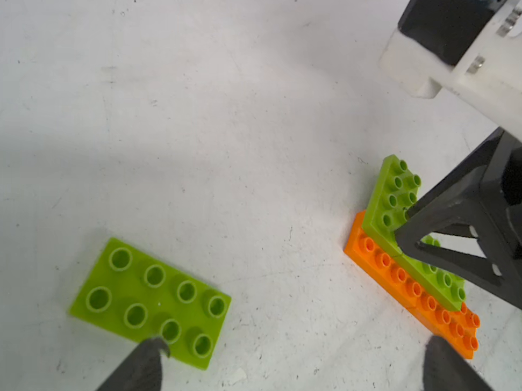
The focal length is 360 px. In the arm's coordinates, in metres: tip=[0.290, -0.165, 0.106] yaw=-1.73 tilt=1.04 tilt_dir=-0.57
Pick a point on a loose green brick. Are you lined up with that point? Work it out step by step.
Loose green brick: at (151, 303)
Where the gripper would land if lowered straight down: (170, 343)
Gap right in the picture ≈ -0.009 m
Gap up in the picture ≈ 0.014 m
Picture right, in the arm's axes = (cos(yaw), sin(yaw)) = (cos(-1.73), sin(-1.73)) = (-0.159, -0.987)
Picture up, in the arm's axes = (-sin(yaw), cos(yaw)) = (0.987, -0.159)
Move = gap right * picture right + gap up * picture up = -0.009 * (-0.159, -0.987) + 0.014 * (0.987, -0.159) = (0.015, 0.007) m
Target = tip + move = (0.290, -0.165) + (0.015, 0.007) = (0.305, -0.158) m
Distance to move = sqrt(0.015^2 + 0.007^2) = 0.017 m
Lined up (within 0.02 m)? 0.017 < 0.02, so yes
